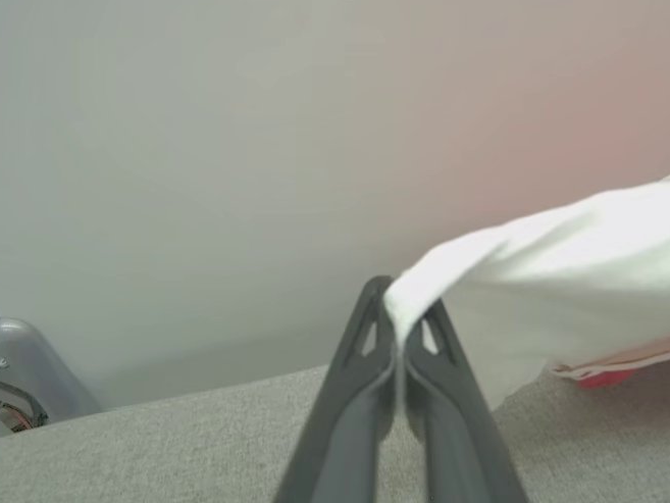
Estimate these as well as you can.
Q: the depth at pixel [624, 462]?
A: 17.8 cm.
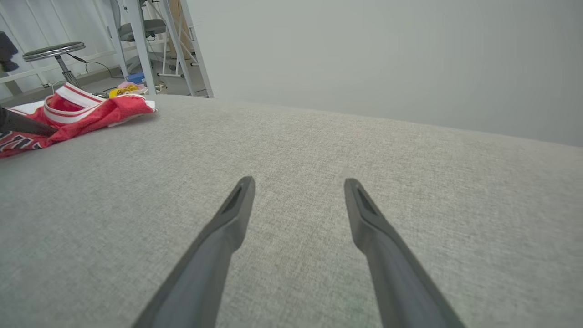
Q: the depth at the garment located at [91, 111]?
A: 29.4 cm.
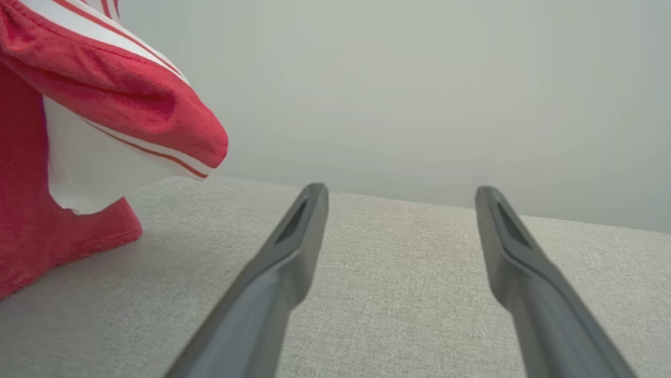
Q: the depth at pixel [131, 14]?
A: 70.1 cm.
